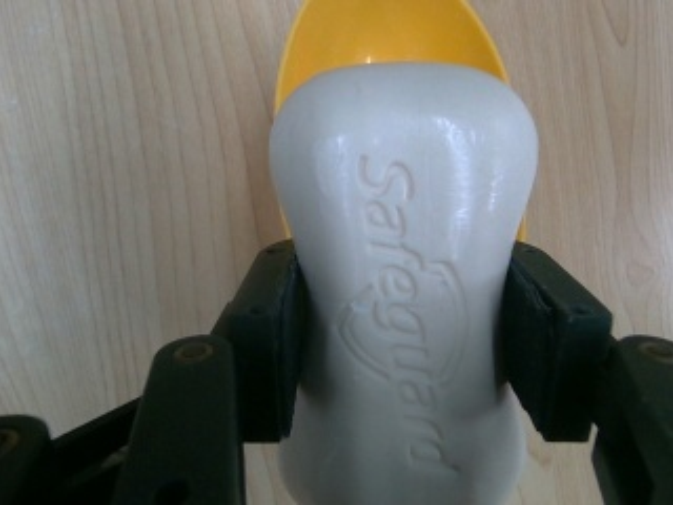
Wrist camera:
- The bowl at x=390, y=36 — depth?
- Around 186 mm
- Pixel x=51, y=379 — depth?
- Around 178 mm
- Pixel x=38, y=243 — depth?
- Around 175 mm
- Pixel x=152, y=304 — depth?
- Around 180 mm
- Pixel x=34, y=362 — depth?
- Around 177 mm
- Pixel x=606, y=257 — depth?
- Around 200 mm
